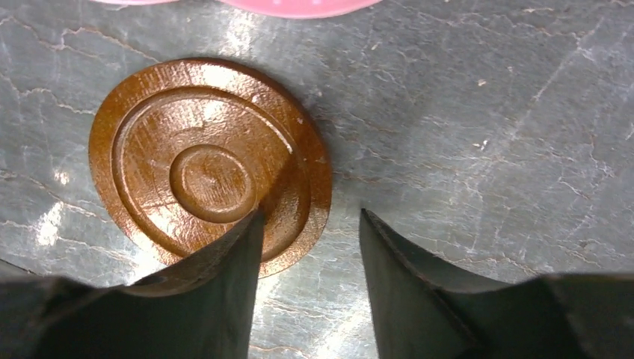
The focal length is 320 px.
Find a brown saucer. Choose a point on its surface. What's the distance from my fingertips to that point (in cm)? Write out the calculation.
Where the fingertips would meet: at (311, 218), depth: about 14.9 cm
Brown saucer: at (209, 179), depth: about 14.8 cm
Ahead = object depth - fingertip depth = 14.8 - 14.9 = -0.1 cm
Right of the fingertips: about -4.7 cm
Down from the fingertips: about -1.8 cm
Straight-line distance = sqrt(ahead^2 + right^2 + down^2) = sqrt((-0.1)^2 + (-4.7)^2 + (-1.8)^2) = 5.0 cm
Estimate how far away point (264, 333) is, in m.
0.202
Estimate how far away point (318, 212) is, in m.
0.148
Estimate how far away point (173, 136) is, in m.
0.138
